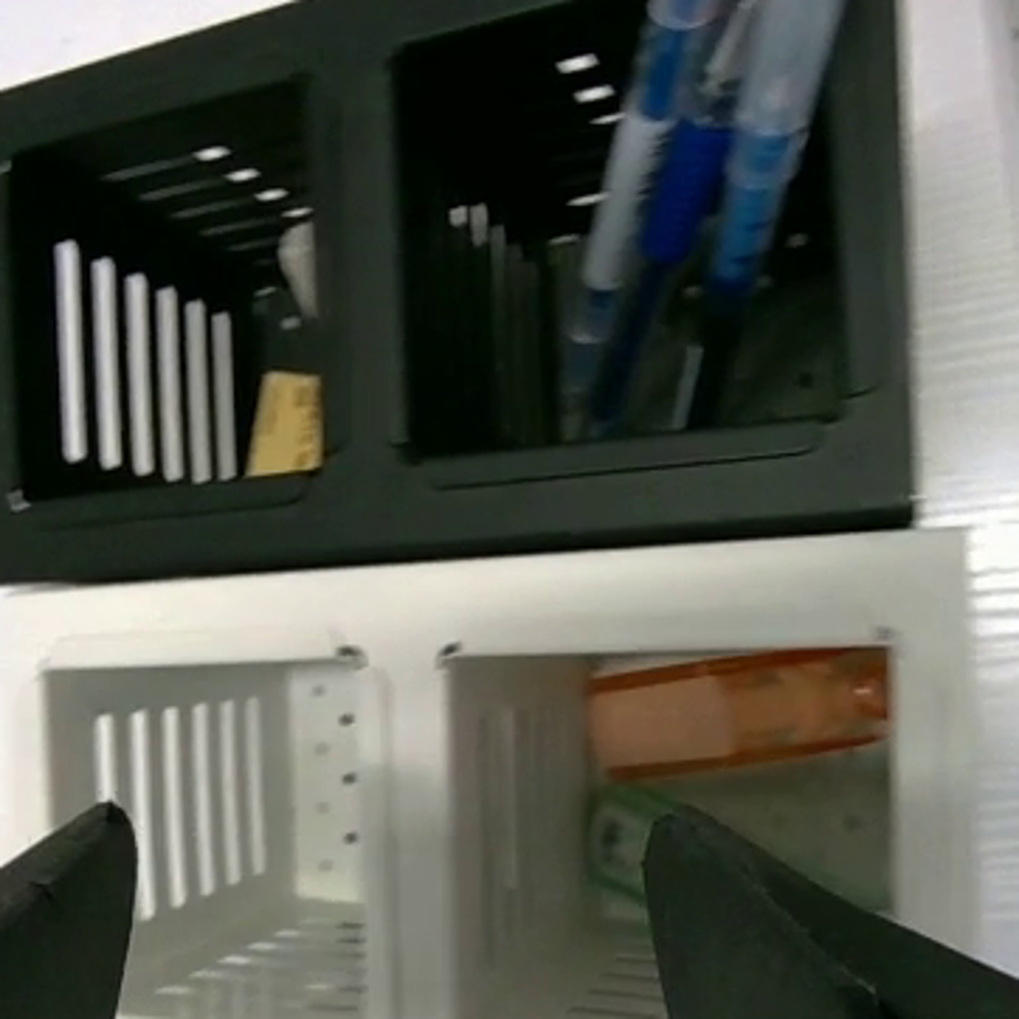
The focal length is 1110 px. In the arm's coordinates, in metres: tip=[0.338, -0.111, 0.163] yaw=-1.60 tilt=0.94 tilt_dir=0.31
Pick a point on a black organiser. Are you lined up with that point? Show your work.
Black organiser: pixel (401, 119)
Going straight down, the gripper lands at: (621, 759)
Offset right in the picture ≈ -0.020 m
Offset up in the picture ≈ 0.122 m
Picture right, in the arm's axes = (cos(yaw), sin(yaw)) = (cos(-1.60), sin(-1.60)) = (-0.029, -1.000)
Picture up, in the arm's axes = (-sin(yaw), cos(yaw)) = (1.000, -0.029)
Move = offset right * picture right + offset up * picture up = -0.020 * (-0.029, -1.000) + 0.122 * (1.000, -0.029) = (0.123, 0.016) m
New position = tip + move = (0.338, -0.111) + (0.123, 0.016) = (0.461, -0.095) m
Distance to move = sqrt(0.123^2 + 0.016^2) = 0.124 m
Lined up (within 0.02 m)? 0.124 >= 0.02, so no
